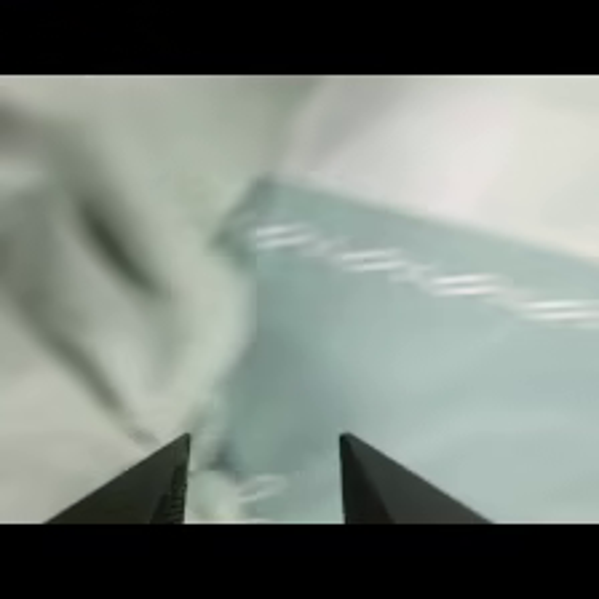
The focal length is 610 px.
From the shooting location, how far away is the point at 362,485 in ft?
0.550

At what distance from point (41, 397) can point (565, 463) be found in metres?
0.221

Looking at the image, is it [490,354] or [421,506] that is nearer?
[421,506]

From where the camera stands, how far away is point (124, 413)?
27.0cm

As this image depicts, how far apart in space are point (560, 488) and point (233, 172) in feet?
0.585

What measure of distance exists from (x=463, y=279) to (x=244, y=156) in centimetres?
9.1

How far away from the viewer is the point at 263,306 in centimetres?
24.1

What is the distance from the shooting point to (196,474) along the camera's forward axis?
27.4 centimetres

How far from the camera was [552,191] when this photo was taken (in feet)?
0.673

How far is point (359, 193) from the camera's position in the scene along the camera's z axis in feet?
0.714

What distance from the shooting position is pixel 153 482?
0.502 ft

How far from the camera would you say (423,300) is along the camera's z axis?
229 mm

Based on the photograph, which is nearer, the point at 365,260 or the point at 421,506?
the point at 421,506

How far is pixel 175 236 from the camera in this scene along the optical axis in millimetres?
236

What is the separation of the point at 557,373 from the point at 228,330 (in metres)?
0.126

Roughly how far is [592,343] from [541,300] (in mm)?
25

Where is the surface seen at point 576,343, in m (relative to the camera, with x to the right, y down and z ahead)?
(0.115, 0.004, 0.224)

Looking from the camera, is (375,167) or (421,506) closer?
(421,506)

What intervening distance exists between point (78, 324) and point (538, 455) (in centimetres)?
19.4

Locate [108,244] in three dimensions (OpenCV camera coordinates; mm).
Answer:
(-60, -35, 243)

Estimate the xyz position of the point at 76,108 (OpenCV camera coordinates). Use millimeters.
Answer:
(-66, -81, 221)
